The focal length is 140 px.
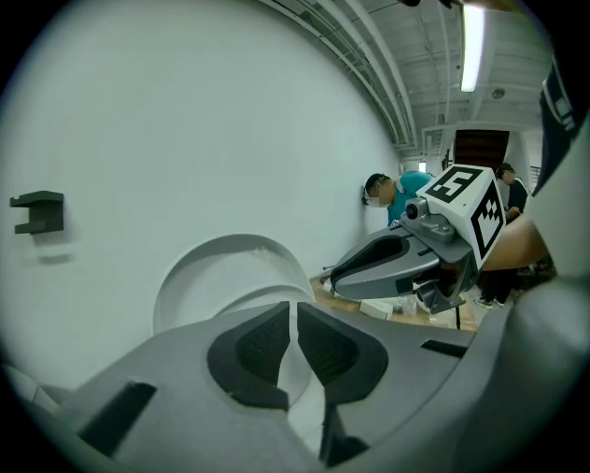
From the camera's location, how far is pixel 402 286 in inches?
4.06

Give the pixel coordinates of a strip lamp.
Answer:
[472, 43]

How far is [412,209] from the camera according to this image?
0.428 feet

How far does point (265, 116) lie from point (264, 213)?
17.17 inches

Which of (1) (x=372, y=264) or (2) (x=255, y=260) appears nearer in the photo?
(1) (x=372, y=264)

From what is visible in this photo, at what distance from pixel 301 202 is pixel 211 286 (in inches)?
21.77

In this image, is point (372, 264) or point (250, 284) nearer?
point (372, 264)

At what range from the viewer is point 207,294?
0.710ft

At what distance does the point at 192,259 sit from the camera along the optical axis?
0.644 feet

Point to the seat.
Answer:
(230, 262)

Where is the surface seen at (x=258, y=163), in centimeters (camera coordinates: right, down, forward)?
(-14.6, -29.0, 51.0)

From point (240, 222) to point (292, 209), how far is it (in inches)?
10.07

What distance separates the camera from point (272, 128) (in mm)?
527

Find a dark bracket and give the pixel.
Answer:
[38, 212]

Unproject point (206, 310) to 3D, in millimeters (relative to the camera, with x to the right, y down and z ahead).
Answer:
(-156, 133, 211)

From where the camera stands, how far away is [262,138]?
50.6 cm

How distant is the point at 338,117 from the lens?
0.873 meters

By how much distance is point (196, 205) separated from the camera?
0.385 m

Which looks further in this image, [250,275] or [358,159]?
[358,159]

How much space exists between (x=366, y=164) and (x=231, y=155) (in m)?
1.318
